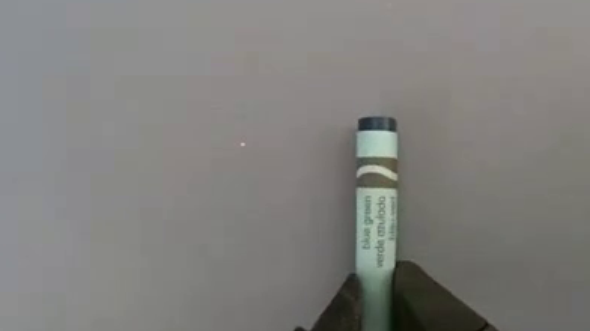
[request] Is the blue-green crayon at pixel (375, 233) at less than 2 inches from the camera? Answer in JSON.
[reply] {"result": false}
[request] What's the depth to the spot at (88, 295)? (in inches) A rough figure will do. Answer in JSON.
[reply] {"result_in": 4}
[request] What's the distance from my viewpoint to the spot at (340, 226)? (in inches) A rough figure will do. Answer in JSON.
[reply] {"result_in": 4}
[request] Please report the distance between the lens and the spot at (124, 152). (in inches) A rough figure will do. Answer in JSON.
[reply] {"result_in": 4}
